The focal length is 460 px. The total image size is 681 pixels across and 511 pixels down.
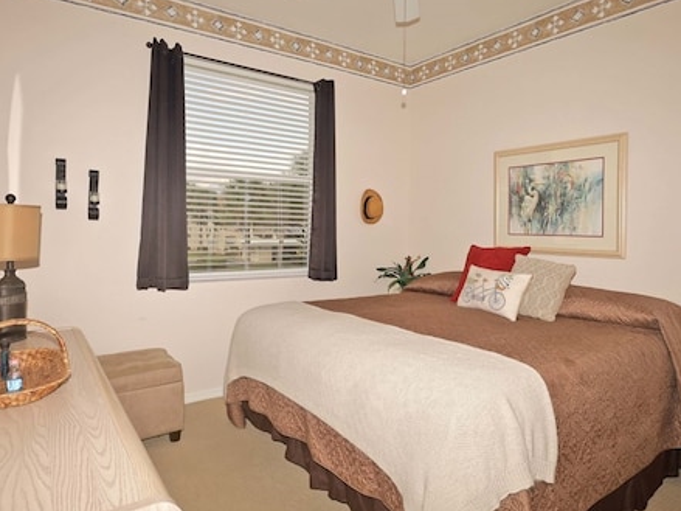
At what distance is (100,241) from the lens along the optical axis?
308cm

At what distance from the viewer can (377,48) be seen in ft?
13.5

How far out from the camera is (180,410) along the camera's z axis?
2.72m

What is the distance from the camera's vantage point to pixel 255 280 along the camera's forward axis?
3.75 metres

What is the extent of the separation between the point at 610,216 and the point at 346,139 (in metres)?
2.26

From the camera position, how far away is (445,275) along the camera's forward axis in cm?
355

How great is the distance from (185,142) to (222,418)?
1.96m

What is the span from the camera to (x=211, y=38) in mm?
3405

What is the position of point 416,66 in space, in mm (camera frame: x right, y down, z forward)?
(758, -1889, 4452)

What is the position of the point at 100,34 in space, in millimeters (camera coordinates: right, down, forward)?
(-1605, -1475, 3003)

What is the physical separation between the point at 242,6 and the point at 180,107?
0.92m

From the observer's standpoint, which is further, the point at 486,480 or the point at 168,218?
the point at 168,218

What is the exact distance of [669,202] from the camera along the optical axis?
2.79 metres

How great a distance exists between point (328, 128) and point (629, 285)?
101 inches

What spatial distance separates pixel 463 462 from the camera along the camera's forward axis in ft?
4.80

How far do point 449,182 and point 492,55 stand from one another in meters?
1.13

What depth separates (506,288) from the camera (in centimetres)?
273

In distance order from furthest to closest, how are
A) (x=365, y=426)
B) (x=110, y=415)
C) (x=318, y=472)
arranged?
1. (x=318, y=472)
2. (x=365, y=426)
3. (x=110, y=415)

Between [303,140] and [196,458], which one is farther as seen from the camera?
[303,140]

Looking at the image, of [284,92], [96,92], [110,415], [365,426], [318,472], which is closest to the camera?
[110,415]

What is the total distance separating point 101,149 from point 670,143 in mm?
3654

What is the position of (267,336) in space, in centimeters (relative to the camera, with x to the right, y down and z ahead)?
(-40, 44, 255)

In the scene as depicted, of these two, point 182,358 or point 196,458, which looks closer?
point 196,458
